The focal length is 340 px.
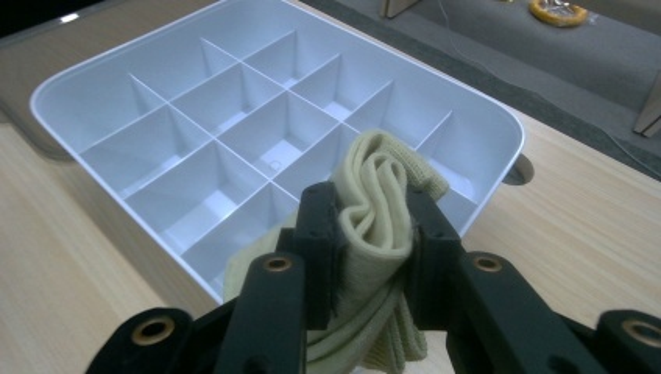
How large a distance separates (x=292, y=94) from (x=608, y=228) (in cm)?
30.0

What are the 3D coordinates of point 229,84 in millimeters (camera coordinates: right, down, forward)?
(-95, -97, 321)

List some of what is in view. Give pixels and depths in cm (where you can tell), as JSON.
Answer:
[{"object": "rolled pale yellow sock", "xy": [379, 194]}, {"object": "white divided tray", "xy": [86, 66], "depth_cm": 27.4}]

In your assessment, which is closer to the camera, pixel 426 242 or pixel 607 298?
pixel 426 242

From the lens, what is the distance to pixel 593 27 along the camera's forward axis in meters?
1.62

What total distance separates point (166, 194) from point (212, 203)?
4.4 centimetres

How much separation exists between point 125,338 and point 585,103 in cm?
165.7

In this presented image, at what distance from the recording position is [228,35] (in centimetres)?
35.1

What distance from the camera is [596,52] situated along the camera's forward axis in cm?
150.5

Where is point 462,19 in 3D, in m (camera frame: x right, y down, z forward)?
(0.635, -0.804, 1.617)

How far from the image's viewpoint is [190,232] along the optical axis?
0.27m

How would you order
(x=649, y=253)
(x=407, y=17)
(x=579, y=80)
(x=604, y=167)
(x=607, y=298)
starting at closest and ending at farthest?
(x=607, y=298)
(x=649, y=253)
(x=604, y=167)
(x=579, y=80)
(x=407, y=17)

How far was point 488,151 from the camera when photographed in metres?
0.28

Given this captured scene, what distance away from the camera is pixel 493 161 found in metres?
0.28

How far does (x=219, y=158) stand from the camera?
0.27 meters

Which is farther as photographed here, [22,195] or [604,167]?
[604,167]

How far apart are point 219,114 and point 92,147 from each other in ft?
0.37

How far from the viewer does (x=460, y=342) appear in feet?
0.22
